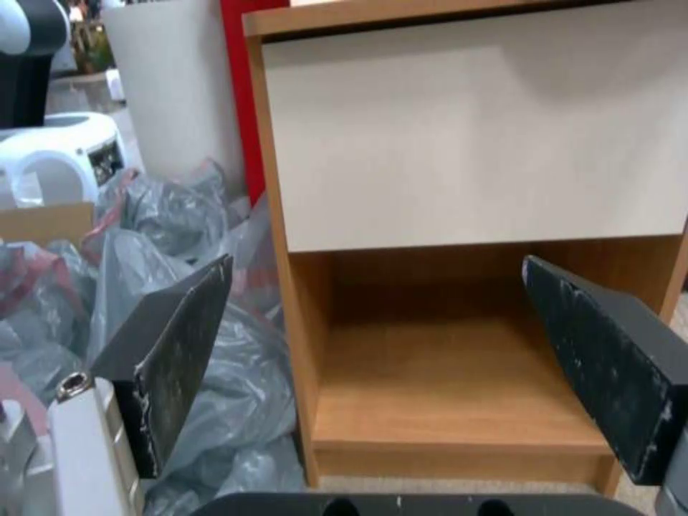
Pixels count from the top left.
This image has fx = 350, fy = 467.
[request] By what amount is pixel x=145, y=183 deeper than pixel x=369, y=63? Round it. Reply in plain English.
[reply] The distance from the camera to pixel x=145, y=183 exceeds that to pixel x=369, y=63 by 41 cm.
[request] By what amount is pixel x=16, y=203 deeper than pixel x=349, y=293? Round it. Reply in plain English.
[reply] The distance from the camera to pixel x=16, y=203 exceeds that to pixel x=349, y=293 by 44 cm.
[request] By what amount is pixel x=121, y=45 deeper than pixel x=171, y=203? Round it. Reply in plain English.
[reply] The distance from the camera to pixel x=121, y=45 exceeds that to pixel x=171, y=203 by 16 cm.
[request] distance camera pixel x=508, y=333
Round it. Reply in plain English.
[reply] From the lens, pixel x=508, y=333 is about 56 cm away.
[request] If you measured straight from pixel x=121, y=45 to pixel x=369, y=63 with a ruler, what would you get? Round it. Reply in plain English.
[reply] Measured point to point, pixel x=121, y=45 and pixel x=369, y=63 are 84 cm apart.
